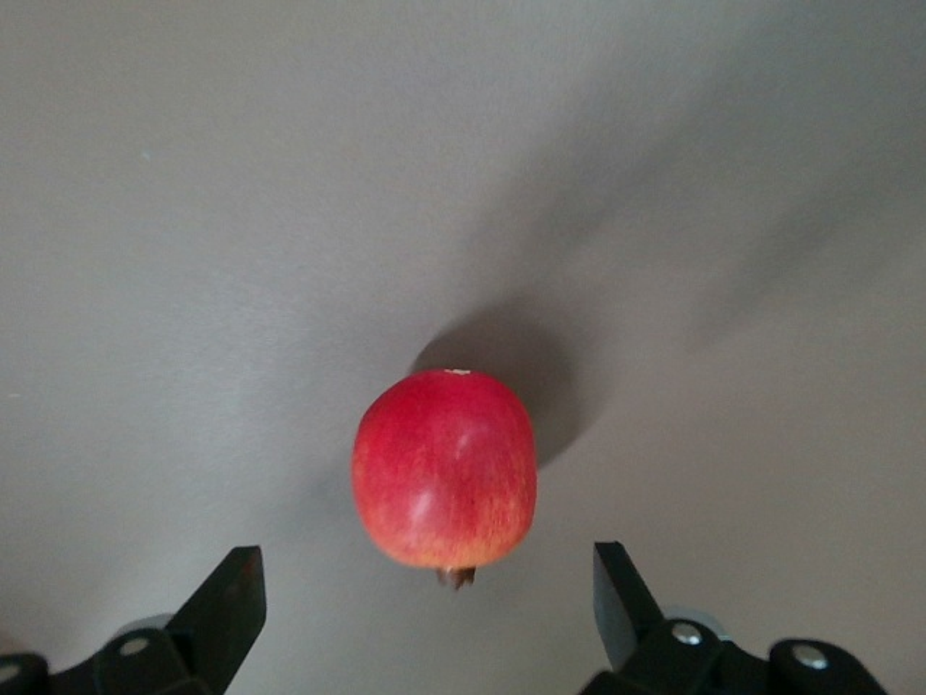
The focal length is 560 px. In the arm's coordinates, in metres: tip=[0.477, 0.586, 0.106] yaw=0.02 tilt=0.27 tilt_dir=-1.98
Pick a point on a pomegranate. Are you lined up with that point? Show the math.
Pomegranate: pixel (444, 459)
Where the gripper would land: (442, 498)
Error right in the image ≈ 0.000 m
Error up in the image ≈ 0.011 m
Image right, in the arm's axes = (cos(yaw), sin(yaw)) = (cos(0.02), sin(0.02)) = (1.000, 0.020)
Image up, in the arm's axes = (-sin(yaw), cos(yaw)) = (-0.020, 1.000)
Move = error right · image right + error up · image up = 0.000 · (1.000, 0.020) + 0.011 · (-0.020, 1.000) = (0.000, 0.011) m
Goal = tip + move = (0.477, 0.586) + (0.000, 0.011) = (0.477, 0.597) m
Distance to move = √(0.000² + 0.011²) = 0.011 m
Lined up (within 0.02 m)? 0.011 < 0.02, so yes
